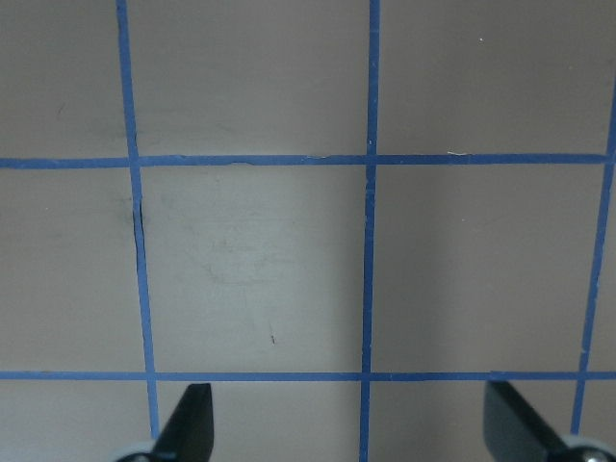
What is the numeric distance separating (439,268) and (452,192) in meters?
0.081

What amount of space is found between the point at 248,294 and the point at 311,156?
161 millimetres

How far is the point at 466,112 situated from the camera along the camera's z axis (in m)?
0.440

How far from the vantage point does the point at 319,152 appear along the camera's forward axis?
44.9 cm

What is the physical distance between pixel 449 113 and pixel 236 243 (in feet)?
0.831

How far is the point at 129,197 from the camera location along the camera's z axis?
45.9 centimetres

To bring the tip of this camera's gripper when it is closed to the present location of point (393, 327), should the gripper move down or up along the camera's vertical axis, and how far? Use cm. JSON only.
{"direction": "down", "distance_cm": 4.8}

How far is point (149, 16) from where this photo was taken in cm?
42.5

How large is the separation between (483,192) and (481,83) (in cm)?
10.7

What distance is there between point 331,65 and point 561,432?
47.9cm

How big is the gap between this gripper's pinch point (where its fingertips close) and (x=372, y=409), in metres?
0.377

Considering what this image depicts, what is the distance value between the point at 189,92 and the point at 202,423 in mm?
372

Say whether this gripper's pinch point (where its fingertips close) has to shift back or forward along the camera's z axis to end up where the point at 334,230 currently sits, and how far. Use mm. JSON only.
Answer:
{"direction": "forward", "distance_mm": 304}

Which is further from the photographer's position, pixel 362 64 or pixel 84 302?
pixel 84 302

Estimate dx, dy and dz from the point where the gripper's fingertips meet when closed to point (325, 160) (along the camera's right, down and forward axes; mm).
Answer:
(2, -129, 290)

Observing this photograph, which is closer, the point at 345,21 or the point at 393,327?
the point at 345,21

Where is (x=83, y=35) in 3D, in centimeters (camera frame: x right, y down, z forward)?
(-22.1, -18.9, 42.9)

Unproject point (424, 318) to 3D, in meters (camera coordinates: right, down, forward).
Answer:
(0.122, 0.095, 0.482)

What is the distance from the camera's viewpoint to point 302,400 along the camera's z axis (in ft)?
1.649

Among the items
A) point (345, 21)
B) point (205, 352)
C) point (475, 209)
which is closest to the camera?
point (345, 21)

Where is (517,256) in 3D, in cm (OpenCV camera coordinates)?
(21.6, 2.8, 46.8)

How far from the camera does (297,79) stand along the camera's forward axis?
0.436 metres

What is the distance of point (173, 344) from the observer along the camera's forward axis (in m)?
0.490

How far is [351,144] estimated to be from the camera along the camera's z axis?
447 mm

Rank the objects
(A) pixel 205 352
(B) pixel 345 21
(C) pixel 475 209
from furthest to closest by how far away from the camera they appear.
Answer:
(A) pixel 205 352
(C) pixel 475 209
(B) pixel 345 21

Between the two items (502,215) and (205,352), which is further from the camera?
(205,352)

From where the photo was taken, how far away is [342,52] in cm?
43.0
